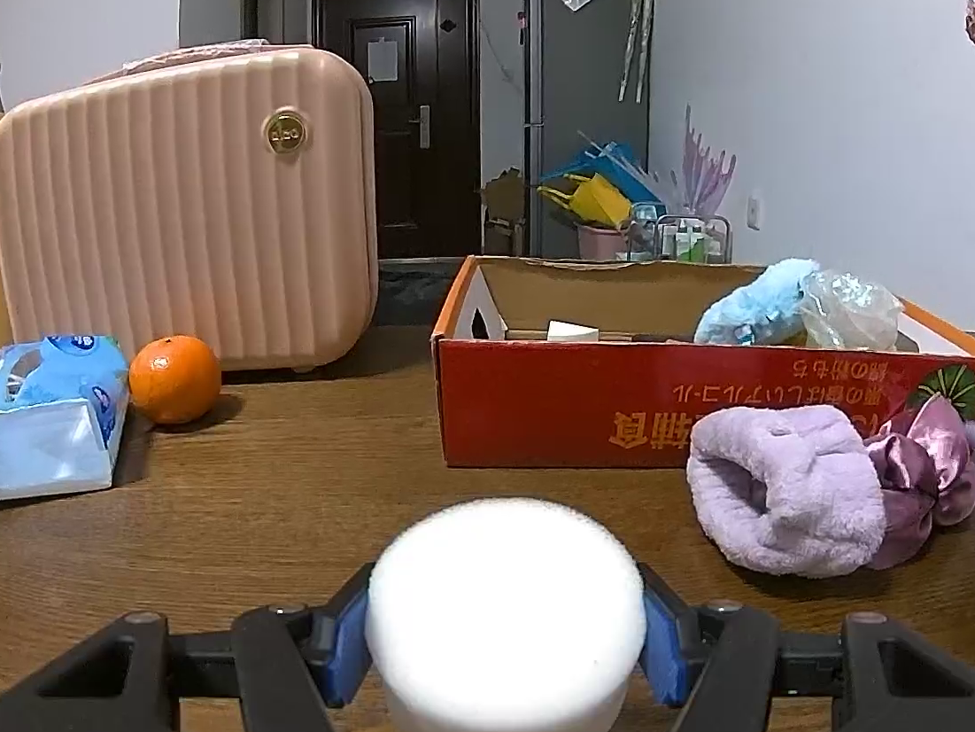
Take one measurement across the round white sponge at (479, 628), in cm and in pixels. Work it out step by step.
Real span ≈ 5.2 cm
Opposite edges: (366, 627), (645, 630)
Span in pixels = √((645 - 366)² + (630 - 627)²) = 279 px
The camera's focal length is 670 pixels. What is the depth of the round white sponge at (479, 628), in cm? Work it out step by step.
Depth = focal length · real span / span in pixels = 670 · 5.2 / 279 = 12.5 cm
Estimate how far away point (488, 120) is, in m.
4.321
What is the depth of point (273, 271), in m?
0.425
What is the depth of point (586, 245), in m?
2.733
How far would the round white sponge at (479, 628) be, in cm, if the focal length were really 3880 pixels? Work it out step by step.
Depth = focal length · real span / span in pixels = 3880 · 5.2 / 279 = 72.3 cm
